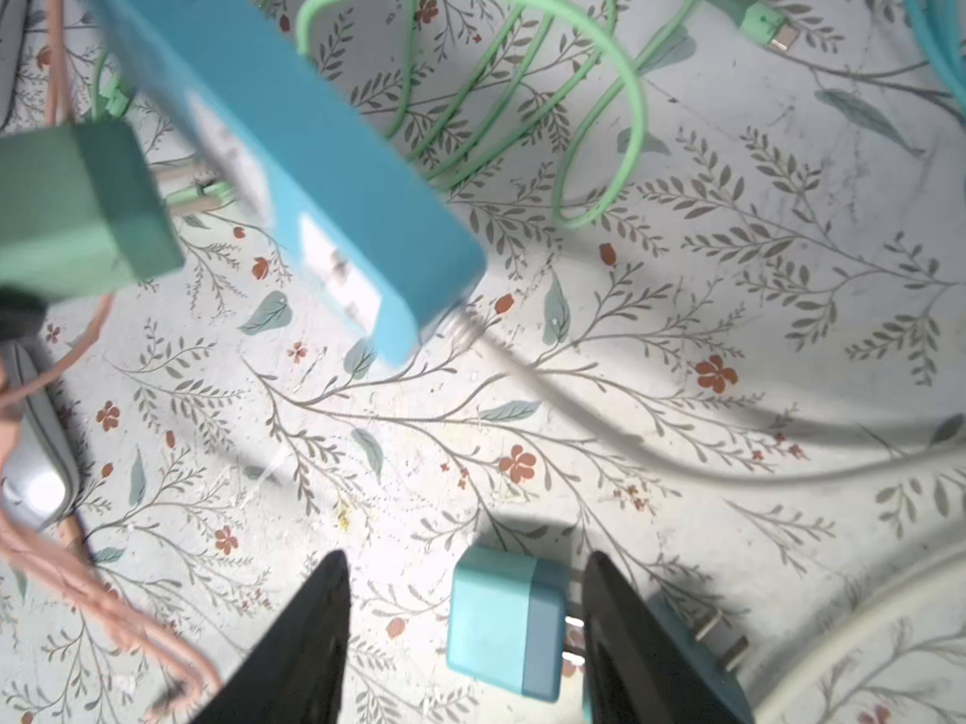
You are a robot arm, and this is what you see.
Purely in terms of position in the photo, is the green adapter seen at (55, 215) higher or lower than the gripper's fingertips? In the photo, the green adapter seen at (55, 215) appears higher than the gripper's fingertips.
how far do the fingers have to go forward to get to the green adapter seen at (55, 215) I'd say 1.6 inches.
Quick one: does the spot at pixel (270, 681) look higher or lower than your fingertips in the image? The spot at pixel (270, 681) is lower in the image.
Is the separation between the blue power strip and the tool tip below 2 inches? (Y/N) N.
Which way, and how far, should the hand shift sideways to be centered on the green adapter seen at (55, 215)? 3.9 inches to the left, roughly.
